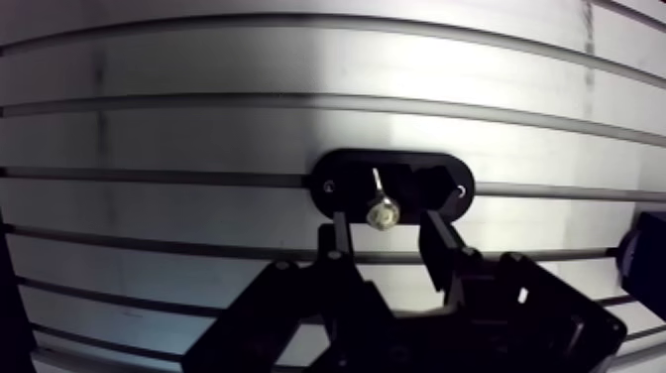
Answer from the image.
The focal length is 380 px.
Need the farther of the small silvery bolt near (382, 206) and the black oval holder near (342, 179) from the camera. The black oval holder, I'd say.
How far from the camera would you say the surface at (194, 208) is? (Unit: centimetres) Its depth is about 24.1 centimetres.
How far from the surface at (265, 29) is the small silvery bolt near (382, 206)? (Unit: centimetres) It's about 12.6 centimetres.
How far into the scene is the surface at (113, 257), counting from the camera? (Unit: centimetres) It's roughly 25.1 centimetres from the lens.
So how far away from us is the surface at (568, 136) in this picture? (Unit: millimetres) Roughly 227 millimetres from the viewpoint.
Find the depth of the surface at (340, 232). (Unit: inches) Depth: 6.1 inches.
